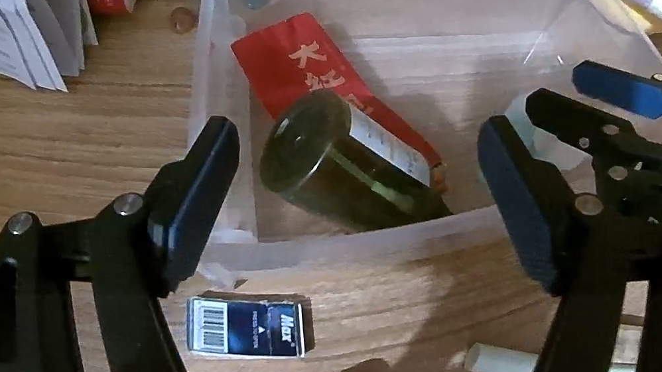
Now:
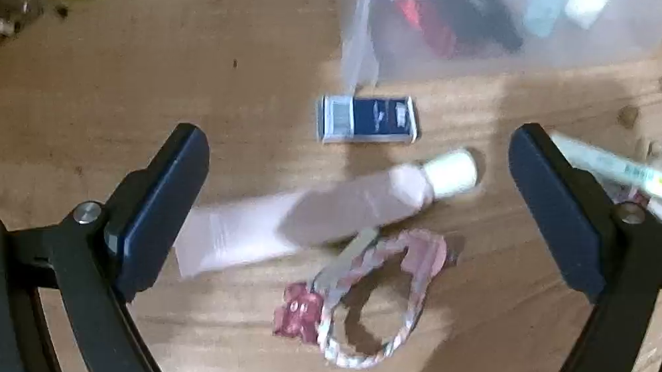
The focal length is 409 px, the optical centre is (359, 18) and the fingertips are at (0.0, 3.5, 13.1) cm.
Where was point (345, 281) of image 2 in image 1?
out of view
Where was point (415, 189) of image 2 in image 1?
out of view
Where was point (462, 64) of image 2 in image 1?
[375, 240]
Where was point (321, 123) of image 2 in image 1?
[189, 331]
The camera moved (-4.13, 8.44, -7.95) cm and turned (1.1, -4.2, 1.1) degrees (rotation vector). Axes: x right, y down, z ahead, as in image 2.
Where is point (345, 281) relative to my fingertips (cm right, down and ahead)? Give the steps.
Same point in image 1: out of view, so can't triangulate
Depth ≈ 12.9 cm
Right of the camera ≈ -0.5 cm
Down from the camera ≈ 9.8 cm
Offset = (right, down, depth) − fingertips = (-0.5, 9.8, 12.9) − (0.0, 3.5, 13.1) = (-0.5, 6.3, -0.2) cm
Would closing now pinch that exact spot? no
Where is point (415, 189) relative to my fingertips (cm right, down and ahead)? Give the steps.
Same point in image 1: out of view, so can't triangulate
Depth ≈ 17.2 cm
Right of the camera ≈ 2.5 cm
Down from the camera ≈ 7.7 cm
Offset = (right, down, depth) − fingertips = (2.5, 7.7, 17.2) − (0.0, 3.5, 13.1) = (2.5, 4.2, 4.1) cm
Would closing now pinch that exact spot? no
